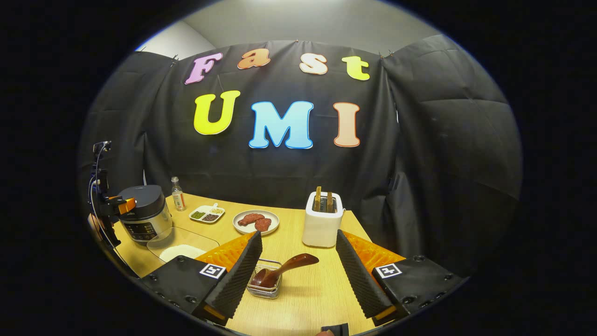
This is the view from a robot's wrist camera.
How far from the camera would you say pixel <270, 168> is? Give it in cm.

84.0 cm

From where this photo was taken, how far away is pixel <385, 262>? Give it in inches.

2.8 in

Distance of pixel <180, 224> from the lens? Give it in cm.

47.6 cm

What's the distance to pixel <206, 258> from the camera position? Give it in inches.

3.0 in

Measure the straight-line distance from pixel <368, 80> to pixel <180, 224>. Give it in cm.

144.7 cm

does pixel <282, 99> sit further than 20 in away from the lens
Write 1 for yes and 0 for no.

1

